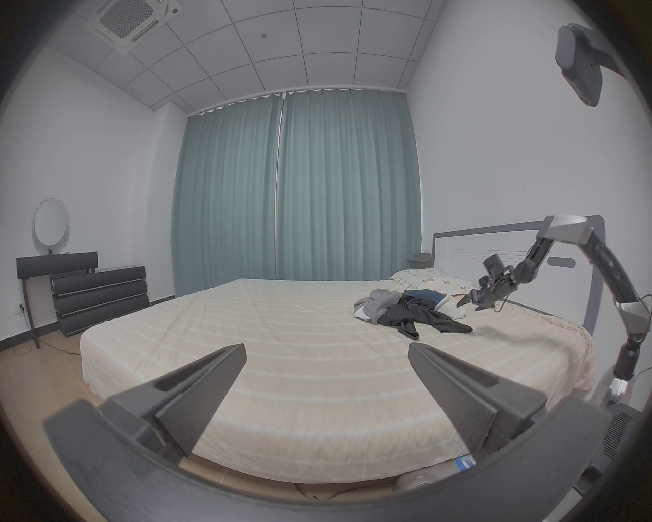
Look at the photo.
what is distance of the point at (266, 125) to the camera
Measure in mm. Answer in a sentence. Along the camera's viewing axis, the point at (266, 125) is 1863 mm out.
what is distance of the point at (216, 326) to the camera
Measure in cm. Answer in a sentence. From the lens, the point at (216, 326) is about 61.4 cm away.
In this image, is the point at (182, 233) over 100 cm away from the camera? yes
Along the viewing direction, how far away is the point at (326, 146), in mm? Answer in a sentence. The camera sees the point at (326, 146) at a depth of 1859 mm.
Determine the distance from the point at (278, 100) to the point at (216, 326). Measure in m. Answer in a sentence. The distance separating the point at (278, 100) and the point at (216, 326) is roughly 2.735 m.
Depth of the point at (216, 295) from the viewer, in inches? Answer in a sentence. Measured from the camera, the point at (216, 295) is 42.0 in away.
